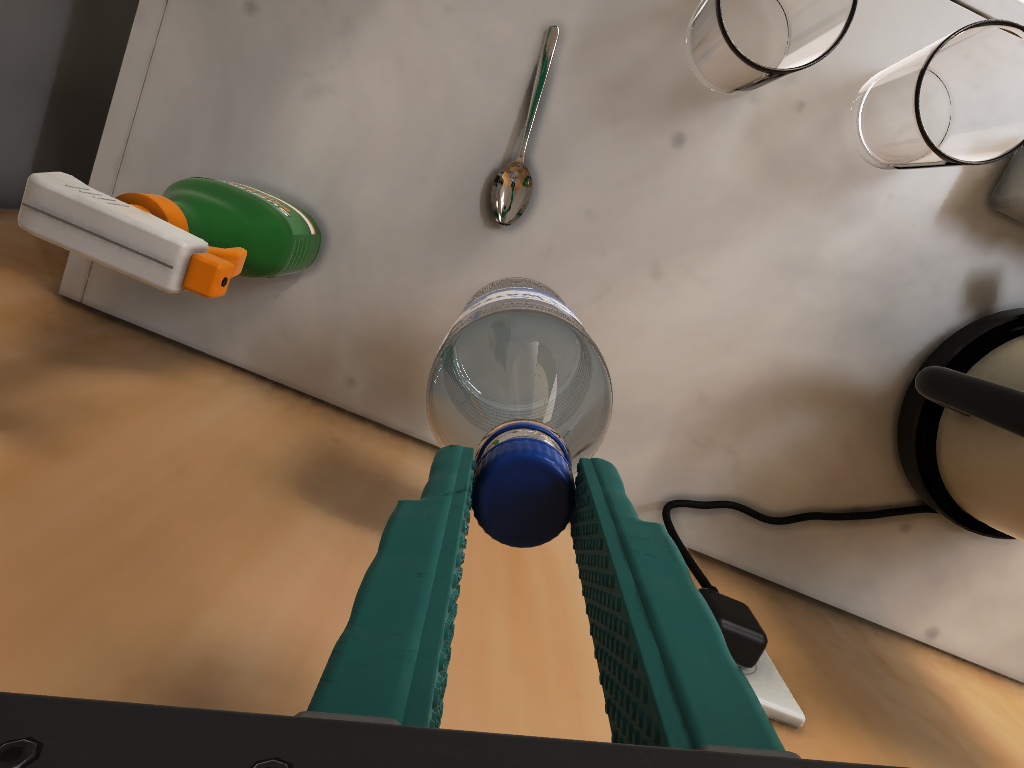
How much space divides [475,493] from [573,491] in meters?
0.029

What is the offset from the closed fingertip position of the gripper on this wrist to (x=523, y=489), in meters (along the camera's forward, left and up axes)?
(-0.011, 0.000, 0.002)

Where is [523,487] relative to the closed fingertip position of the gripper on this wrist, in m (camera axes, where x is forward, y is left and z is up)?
(-0.011, 0.000, 0.002)

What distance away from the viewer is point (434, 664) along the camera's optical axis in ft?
0.330

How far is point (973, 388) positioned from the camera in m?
0.396

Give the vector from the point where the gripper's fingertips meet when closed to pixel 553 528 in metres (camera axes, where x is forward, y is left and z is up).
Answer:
(-0.009, -0.009, -0.010)

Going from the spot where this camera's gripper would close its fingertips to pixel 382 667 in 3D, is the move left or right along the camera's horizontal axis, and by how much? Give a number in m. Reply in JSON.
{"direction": "left", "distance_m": 0.022}

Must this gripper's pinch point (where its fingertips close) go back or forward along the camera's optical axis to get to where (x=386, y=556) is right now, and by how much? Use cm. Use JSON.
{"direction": "back", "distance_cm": 7.5}

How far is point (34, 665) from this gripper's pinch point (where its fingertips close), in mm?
161

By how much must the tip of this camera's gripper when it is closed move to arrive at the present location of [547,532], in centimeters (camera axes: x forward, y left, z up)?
(-0.8, -0.7, -1.2)

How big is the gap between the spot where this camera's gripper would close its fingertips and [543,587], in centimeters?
20.7

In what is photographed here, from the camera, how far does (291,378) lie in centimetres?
52.2

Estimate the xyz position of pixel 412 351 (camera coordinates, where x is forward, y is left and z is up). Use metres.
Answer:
(0.518, 0.077, 0.025)

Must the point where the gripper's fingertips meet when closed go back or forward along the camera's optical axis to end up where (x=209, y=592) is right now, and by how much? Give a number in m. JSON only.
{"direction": "forward", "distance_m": 0.066}

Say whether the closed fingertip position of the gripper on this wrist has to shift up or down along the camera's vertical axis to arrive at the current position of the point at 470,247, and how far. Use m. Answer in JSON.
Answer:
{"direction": "up", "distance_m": 0.134}

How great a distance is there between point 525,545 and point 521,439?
3.1 centimetres

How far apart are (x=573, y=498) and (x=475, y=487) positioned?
1.13 inches

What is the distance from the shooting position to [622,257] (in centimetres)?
50.2

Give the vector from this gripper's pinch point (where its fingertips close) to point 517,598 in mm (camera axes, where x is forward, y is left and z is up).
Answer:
(163, 0, -86)

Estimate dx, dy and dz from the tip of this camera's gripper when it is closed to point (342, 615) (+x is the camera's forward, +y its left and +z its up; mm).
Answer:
(87, 77, -69)
